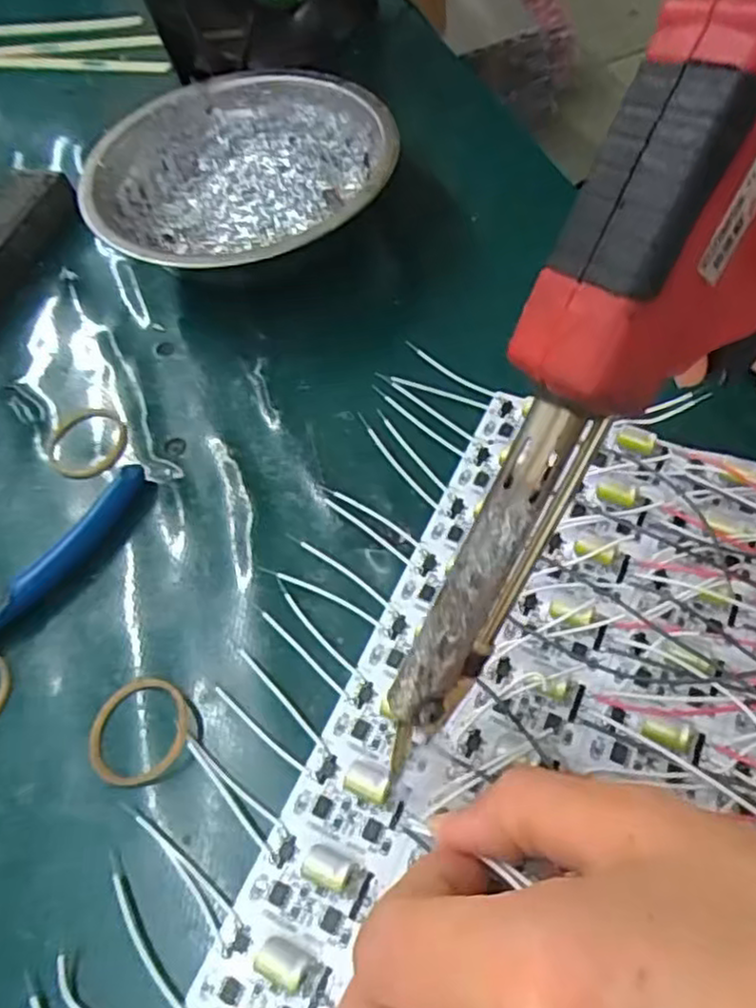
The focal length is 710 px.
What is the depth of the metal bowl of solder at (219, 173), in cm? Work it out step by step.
Opposite edges: (79, 211), (398, 130)
Real span ≈ 14.5 cm
Apparent span = √((398 − 79)² + (211 − 130)²) = 329 px
Depth = focal length × real span ÷ apparent span = 710 × 14.5 ÷ 329 = 31.3 cm
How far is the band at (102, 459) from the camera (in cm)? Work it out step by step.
Opposite edges: (48, 443), (128, 443)
Real span ≈ 3.0 cm
Apparent span = 128 − 48 = 80 px
Depth = focal length × real span ÷ apparent span = 710 × 3.0 ÷ 80 = 26.6 cm
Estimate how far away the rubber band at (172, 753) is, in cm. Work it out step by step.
Opposite edges: (142, 676), (142, 787)
Real span ≈ 3.3 cm
Apparent span = 787 − 676 = 111 px
Depth = focal length × real span ÷ apparent span = 710 × 3.3 ÷ 111 = 21.1 cm
